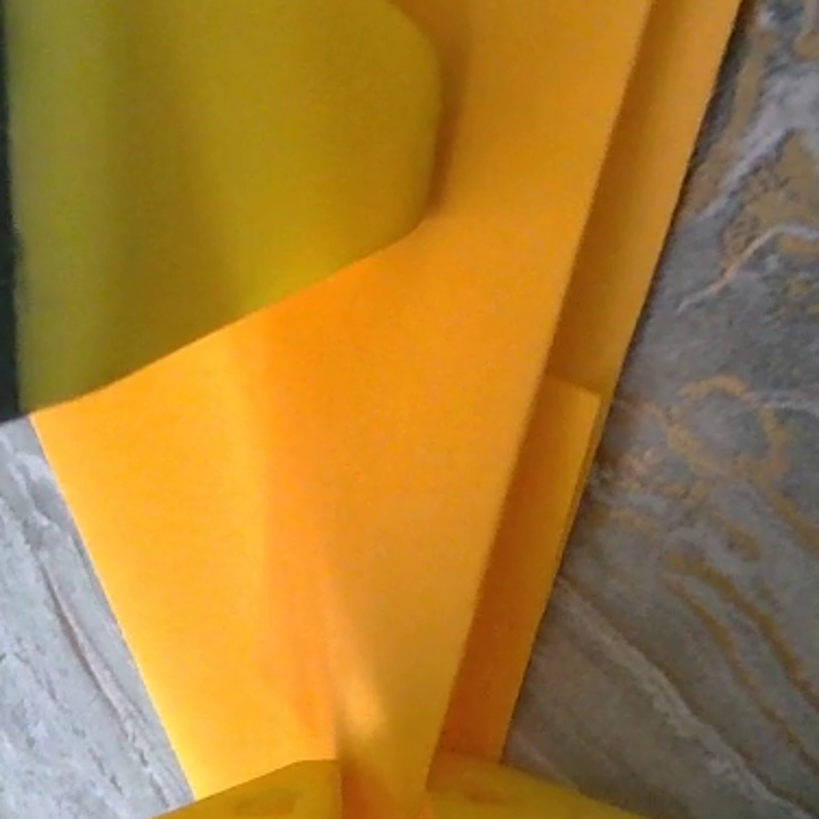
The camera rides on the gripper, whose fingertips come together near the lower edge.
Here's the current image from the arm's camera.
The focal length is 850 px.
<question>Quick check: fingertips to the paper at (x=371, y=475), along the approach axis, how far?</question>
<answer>0.7 centimetres forward.</answer>
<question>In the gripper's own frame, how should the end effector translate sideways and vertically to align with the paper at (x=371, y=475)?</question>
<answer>0.1 centimetres left, then 3.6 centimetres up.</answer>
